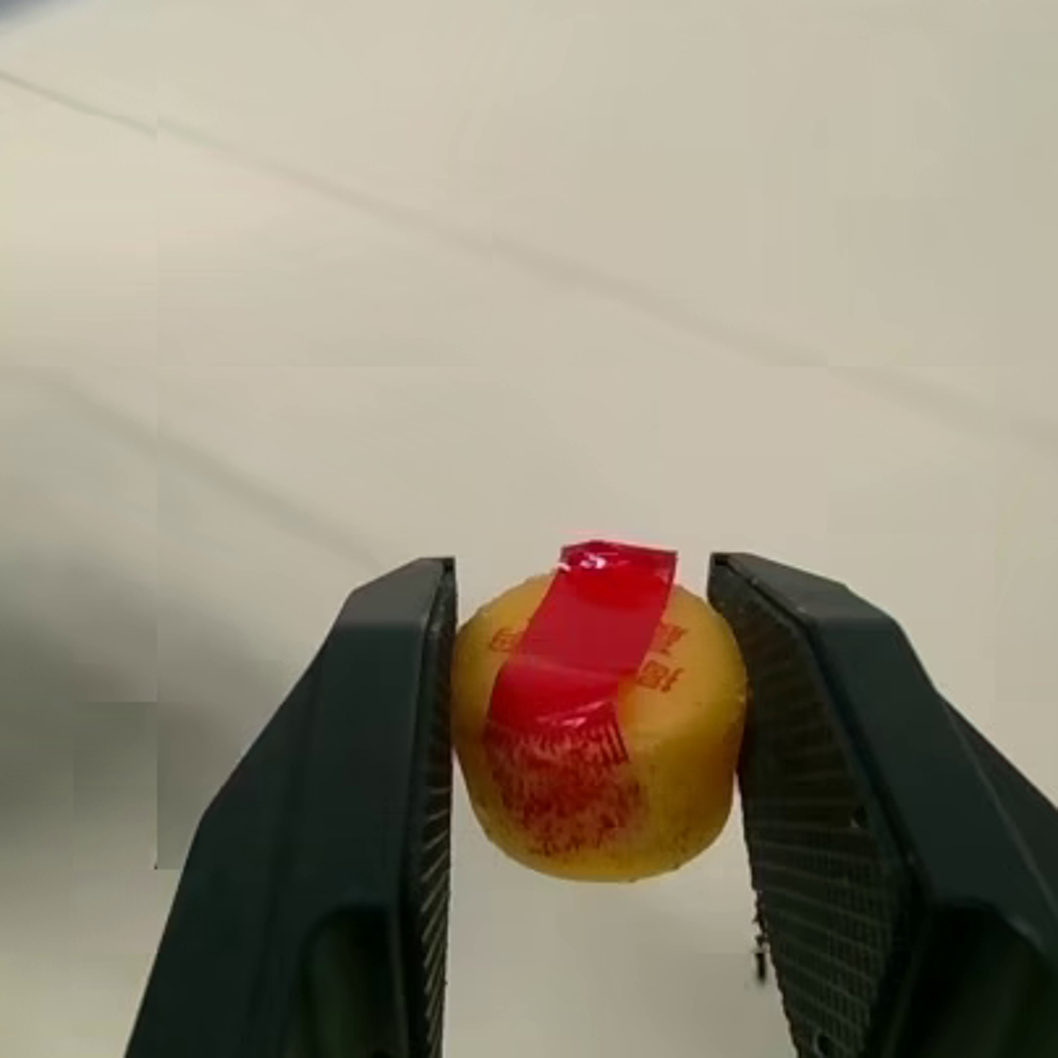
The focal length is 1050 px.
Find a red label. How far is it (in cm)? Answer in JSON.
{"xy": [564, 781], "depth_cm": 8.0}
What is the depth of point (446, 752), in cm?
7.9
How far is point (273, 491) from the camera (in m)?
0.30
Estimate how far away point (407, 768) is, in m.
0.07
